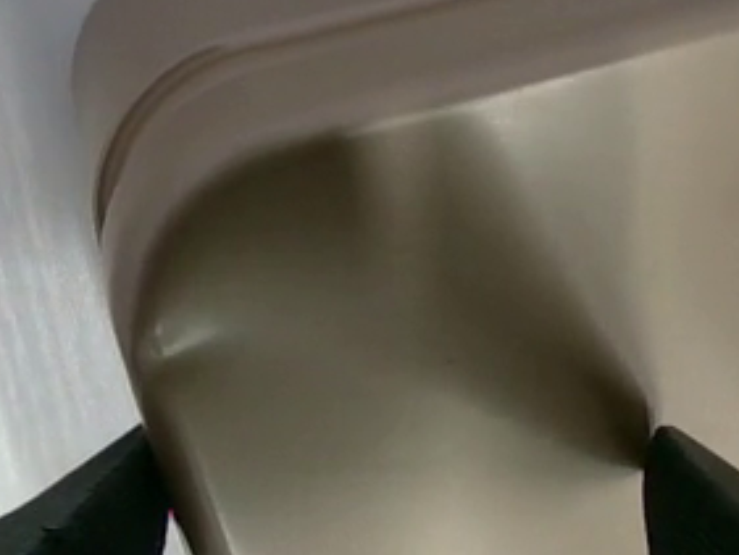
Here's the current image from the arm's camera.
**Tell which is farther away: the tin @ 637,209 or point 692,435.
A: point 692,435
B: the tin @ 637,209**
A

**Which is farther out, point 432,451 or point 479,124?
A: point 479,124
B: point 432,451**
B

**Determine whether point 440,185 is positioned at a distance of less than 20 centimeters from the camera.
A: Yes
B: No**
A

